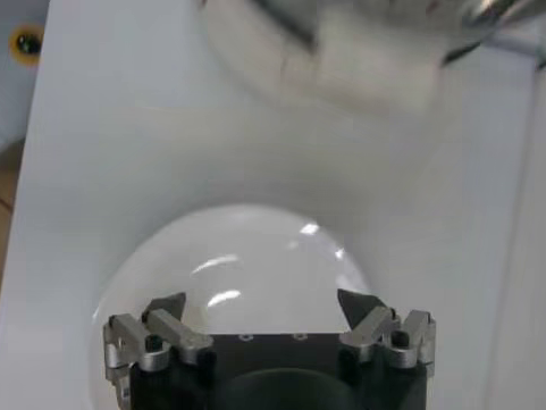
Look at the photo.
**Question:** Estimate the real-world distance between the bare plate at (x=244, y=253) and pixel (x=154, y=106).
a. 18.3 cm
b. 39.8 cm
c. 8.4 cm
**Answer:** a. 18.3 cm

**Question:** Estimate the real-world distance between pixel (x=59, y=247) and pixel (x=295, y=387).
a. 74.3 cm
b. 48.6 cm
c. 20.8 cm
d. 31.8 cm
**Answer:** d. 31.8 cm

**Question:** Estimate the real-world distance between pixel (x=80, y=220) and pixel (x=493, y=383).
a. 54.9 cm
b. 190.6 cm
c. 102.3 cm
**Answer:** a. 54.9 cm

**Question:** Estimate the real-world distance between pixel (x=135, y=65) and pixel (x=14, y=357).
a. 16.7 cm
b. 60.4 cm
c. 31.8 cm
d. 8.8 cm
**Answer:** c. 31.8 cm

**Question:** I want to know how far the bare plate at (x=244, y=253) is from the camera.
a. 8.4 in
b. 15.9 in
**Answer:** b. 15.9 in

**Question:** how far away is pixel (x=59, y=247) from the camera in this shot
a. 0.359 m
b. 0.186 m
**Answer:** a. 0.359 m

